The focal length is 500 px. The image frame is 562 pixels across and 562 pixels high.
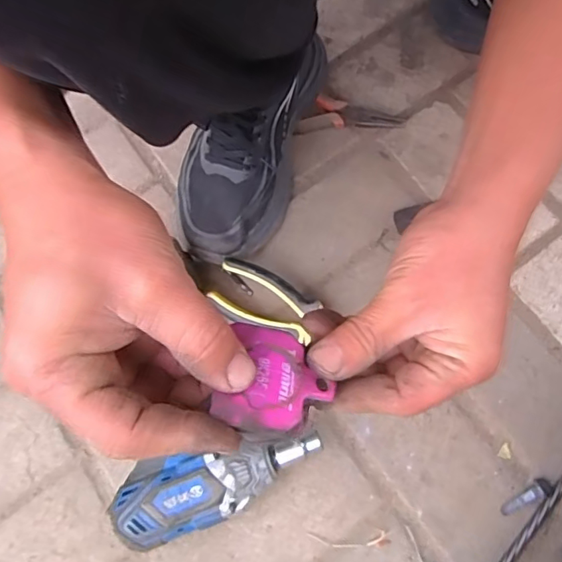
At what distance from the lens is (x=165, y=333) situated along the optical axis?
19.4 cm

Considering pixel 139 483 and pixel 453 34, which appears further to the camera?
pixel 453 34

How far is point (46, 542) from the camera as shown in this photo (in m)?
0.46

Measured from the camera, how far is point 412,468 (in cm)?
42.8

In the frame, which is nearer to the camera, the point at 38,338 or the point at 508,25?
the point at 38,338

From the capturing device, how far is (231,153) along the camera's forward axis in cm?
46.2

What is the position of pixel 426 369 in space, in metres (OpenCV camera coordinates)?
(0.067, 0.041, 0.223)

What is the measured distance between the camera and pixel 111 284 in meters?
0.18

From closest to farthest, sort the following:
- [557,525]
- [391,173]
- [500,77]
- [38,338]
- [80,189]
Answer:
1. [38,338]
2. [80,189]
3. [500,77]
4. [557,525]
5. [391,173]

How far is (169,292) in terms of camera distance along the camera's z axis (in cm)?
19.1

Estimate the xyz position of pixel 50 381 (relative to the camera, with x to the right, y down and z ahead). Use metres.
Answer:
(-0.077, 0.034, 0.179)

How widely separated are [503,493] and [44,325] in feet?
1.29

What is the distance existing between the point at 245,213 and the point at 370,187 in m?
0.14

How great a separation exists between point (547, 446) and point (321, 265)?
26.4 centimetres

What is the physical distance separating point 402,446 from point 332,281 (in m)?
0.17

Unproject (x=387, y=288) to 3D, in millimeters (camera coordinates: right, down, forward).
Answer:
(50, 3, 228)

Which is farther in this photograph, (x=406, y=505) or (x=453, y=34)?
(x=453, y=34)

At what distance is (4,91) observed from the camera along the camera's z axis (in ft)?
0.70

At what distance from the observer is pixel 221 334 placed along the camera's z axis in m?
0.20

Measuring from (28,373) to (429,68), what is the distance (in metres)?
0.51

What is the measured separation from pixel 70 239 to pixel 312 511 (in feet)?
1.12

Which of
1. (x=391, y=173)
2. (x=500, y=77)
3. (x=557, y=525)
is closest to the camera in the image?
(x=500, y=77)

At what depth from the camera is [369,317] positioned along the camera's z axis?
228mm
